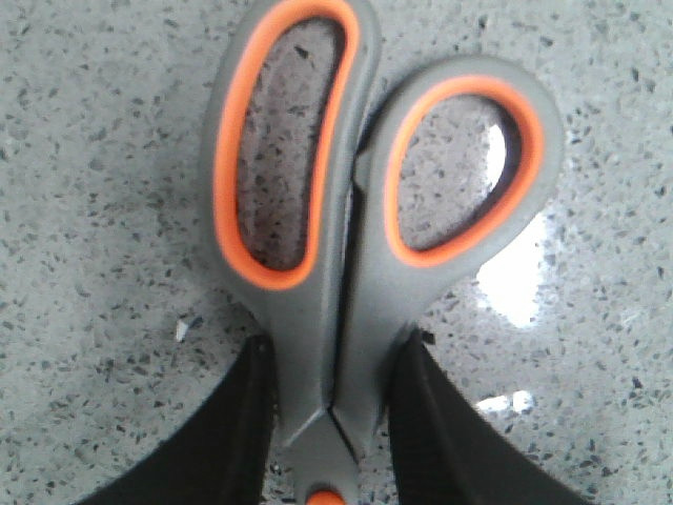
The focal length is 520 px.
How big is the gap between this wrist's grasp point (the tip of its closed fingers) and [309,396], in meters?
0.01

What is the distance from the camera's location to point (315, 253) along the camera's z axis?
0.351ft

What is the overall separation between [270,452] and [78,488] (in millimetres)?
69

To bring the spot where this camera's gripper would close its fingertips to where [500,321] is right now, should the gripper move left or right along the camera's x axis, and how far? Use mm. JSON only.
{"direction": "right", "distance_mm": 39}

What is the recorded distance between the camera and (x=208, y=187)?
118mm

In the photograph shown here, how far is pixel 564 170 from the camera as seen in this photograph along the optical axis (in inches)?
4.71

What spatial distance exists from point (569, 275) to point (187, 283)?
91 millimetres

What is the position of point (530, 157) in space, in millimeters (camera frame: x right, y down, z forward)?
(42, -16, 113)

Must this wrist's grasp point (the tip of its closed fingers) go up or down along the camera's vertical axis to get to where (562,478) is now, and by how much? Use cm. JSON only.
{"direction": "down", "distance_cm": 2.7}

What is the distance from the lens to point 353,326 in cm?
10.8

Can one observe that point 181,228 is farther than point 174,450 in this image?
Yes

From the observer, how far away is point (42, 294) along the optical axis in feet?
0.42

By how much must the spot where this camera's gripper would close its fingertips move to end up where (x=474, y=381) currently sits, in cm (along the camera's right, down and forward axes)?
(3.3, 0.3, 0.9)

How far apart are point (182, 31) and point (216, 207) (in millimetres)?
43

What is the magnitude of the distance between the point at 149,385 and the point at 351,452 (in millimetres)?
54

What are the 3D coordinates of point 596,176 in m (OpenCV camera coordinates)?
(0.059, -0.013, 0.119)

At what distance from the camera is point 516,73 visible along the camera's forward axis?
109 mm

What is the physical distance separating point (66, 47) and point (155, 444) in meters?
0.10

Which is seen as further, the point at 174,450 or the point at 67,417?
the point at 67,417

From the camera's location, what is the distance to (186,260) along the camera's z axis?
0.415 ft

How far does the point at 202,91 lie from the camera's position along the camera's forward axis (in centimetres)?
12.3

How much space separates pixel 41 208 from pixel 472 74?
10.5 centimetres

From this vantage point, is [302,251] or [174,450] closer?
[174,450]

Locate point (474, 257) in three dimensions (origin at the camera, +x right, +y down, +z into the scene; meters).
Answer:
(0.030, 0.006, 0.114)

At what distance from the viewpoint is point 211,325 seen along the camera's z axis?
12.8 cm
